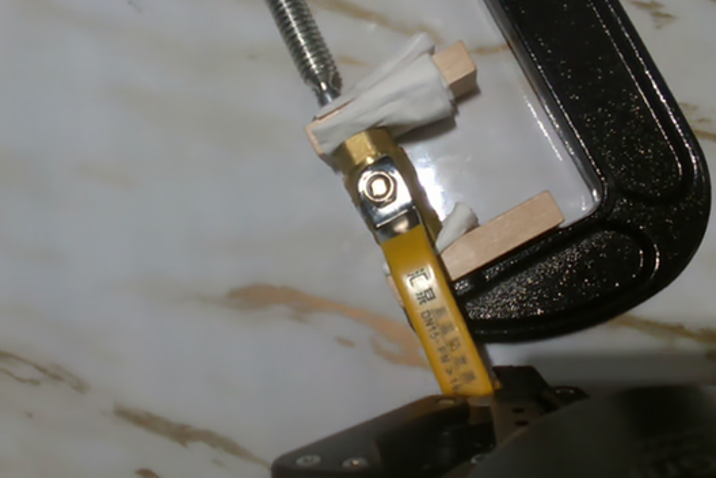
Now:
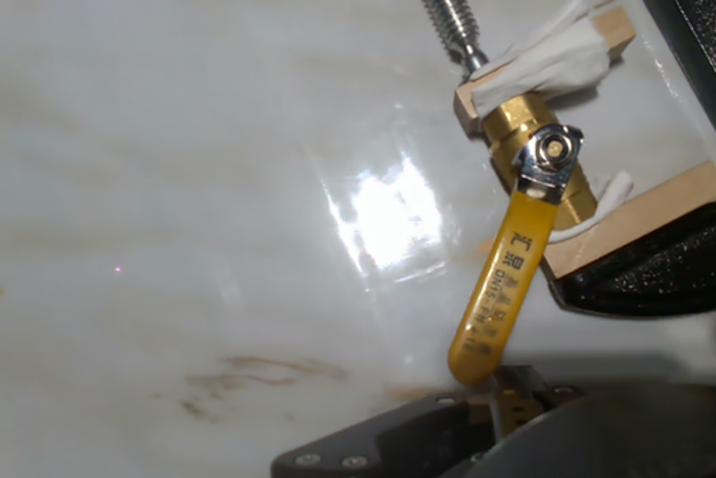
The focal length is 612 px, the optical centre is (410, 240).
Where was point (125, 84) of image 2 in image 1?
out of view
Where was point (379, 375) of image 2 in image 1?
[113, 394]
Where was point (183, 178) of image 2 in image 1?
out of view
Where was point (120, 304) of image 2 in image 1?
out of view
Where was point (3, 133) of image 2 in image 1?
out of view
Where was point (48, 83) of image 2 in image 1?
out of view
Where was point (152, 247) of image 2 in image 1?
out of view
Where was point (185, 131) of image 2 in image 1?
out of view
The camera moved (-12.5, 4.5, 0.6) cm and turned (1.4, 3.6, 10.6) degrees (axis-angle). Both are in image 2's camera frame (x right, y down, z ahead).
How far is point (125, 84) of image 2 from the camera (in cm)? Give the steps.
Same point in image 1: out of view, so can't triangulate
Estimated depth ≈ 28.2 cm
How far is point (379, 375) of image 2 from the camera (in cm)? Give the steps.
Same point in image 1: (113, 394)
Lens distortion: small
With the camera's turn undone = (113, 394) rotated by (-1.4, -3.6, -10.6) degrees = (98, 473)
Disparity in x = 98 - 379 = -281 px
Pixels from centre = 98 - 410 = -312 px
Depth = (focal length × move right - pixels from centre × move ahead) / disparity = (612 × (-12.5) - (-312) × 0.6) / (-281) = (-7650 - (-187.2)) / (-281) = -7462.8 / (-281) = 26.6 cm
